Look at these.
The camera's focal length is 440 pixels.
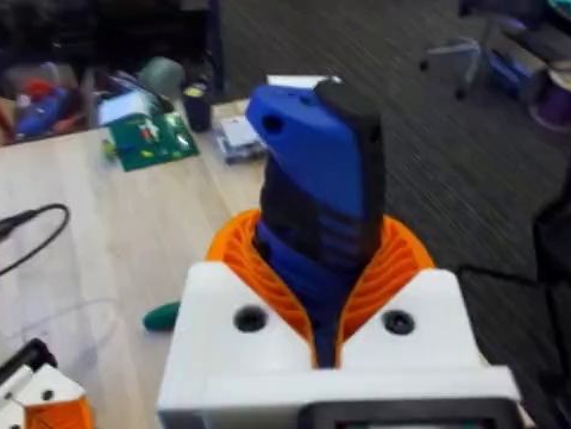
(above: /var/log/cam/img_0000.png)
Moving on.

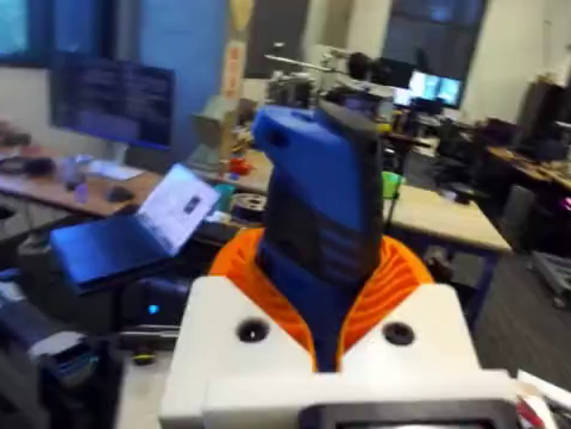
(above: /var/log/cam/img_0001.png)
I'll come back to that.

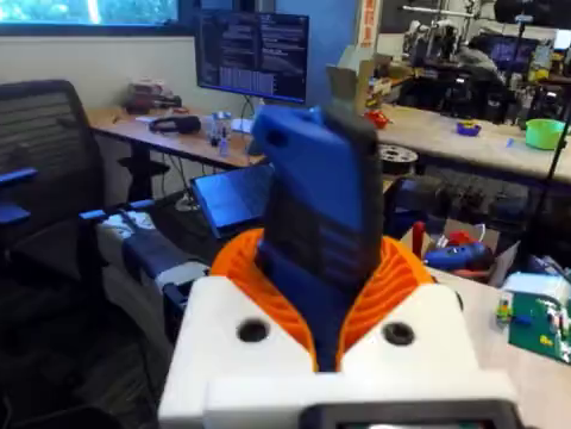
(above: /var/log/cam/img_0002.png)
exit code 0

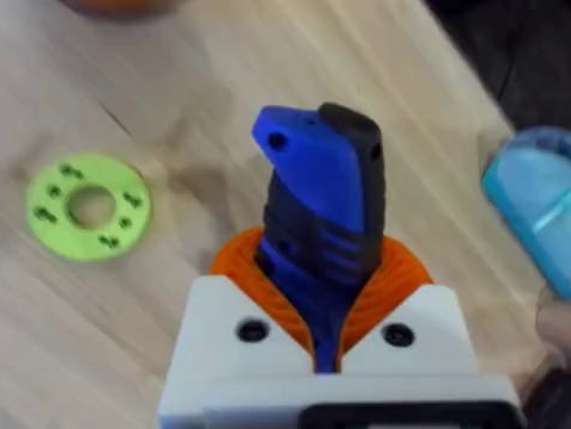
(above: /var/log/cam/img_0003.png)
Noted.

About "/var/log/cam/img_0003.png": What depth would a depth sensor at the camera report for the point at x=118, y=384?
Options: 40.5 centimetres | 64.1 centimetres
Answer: 40.5 centimetres
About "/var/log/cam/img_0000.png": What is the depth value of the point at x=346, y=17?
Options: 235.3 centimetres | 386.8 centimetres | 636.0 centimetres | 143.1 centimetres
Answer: 386.8 centimetres
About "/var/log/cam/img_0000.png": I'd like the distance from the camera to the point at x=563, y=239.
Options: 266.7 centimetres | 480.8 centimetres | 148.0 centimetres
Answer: 148.0 centimetres
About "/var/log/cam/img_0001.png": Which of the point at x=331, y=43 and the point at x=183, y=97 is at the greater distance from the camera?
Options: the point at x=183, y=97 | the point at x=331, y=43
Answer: the point at x=331, y=43
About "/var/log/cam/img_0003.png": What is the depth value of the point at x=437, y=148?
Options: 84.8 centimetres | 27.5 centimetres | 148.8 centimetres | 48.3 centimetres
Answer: 48.3 centimetres
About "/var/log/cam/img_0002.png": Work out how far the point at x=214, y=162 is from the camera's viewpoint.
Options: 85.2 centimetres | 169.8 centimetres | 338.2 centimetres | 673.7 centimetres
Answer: 169.8 centimetres
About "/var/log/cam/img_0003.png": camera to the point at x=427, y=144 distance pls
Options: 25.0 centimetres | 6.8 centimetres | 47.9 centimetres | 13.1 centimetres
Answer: 47.9 centimetres
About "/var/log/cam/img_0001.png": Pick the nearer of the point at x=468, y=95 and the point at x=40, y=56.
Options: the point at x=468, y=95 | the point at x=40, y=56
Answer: the point at x=40, y=56
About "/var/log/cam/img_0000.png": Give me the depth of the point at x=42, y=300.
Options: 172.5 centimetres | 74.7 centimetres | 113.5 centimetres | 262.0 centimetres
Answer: 74.7 centimetres
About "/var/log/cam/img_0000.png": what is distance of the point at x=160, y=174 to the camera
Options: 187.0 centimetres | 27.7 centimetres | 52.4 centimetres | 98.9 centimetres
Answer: 98.9 centimetres
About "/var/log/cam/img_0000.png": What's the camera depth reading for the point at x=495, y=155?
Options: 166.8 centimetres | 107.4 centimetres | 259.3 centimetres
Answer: 259.3 centimetres
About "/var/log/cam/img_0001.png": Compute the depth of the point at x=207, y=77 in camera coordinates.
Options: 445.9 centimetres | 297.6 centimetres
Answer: 297.6 centimetres
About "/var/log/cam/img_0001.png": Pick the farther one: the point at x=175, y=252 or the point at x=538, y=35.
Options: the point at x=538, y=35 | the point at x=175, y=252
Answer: the point at x=538, y=35
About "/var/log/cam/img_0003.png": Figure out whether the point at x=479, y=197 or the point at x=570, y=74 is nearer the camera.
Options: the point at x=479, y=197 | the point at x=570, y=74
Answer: the point at x=479, y=197
